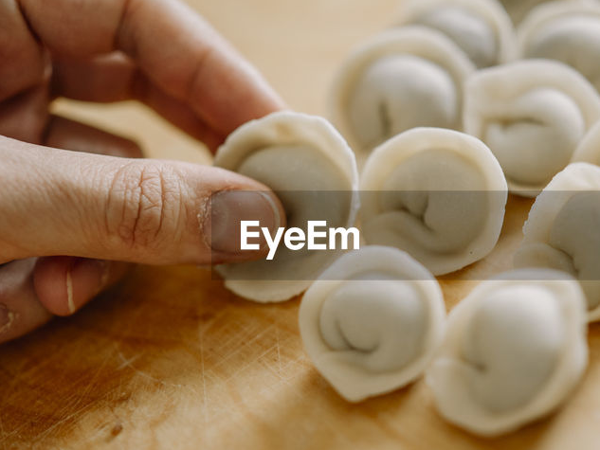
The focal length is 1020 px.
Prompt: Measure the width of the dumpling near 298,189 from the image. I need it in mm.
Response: 41

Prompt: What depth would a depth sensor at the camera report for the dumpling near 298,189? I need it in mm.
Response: 221

